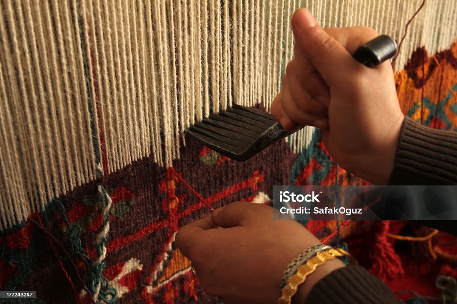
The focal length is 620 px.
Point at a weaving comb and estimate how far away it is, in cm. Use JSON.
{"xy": [261, 125], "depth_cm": 58.8}
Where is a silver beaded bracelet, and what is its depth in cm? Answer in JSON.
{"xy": [301, 261], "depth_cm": 49.1}
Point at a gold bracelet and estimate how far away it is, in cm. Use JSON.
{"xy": [308, 271], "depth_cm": 48.5}
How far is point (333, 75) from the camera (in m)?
0.496
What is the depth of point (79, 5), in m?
0.509
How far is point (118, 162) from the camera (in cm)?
57.8
